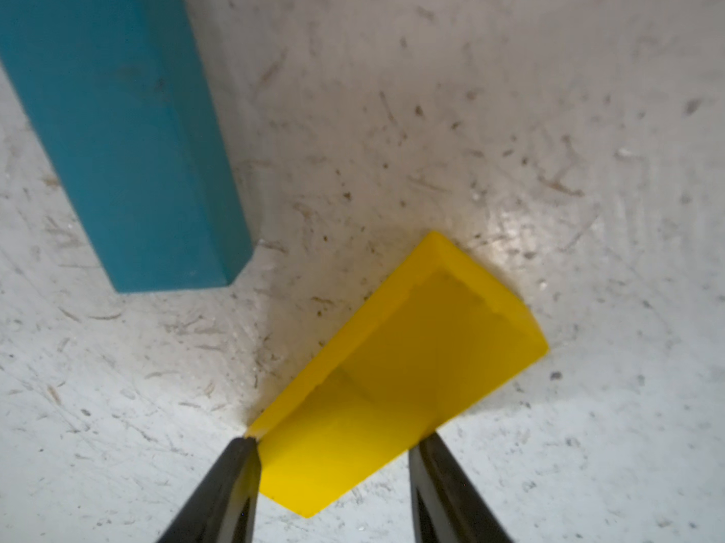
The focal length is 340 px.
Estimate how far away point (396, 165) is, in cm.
7.0
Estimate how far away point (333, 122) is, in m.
0.07
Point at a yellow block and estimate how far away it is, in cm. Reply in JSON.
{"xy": [441, 334], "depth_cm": 7.0}
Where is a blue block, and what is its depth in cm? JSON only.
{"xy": [88, 28], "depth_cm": 5.5}
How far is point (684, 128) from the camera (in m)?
0.06
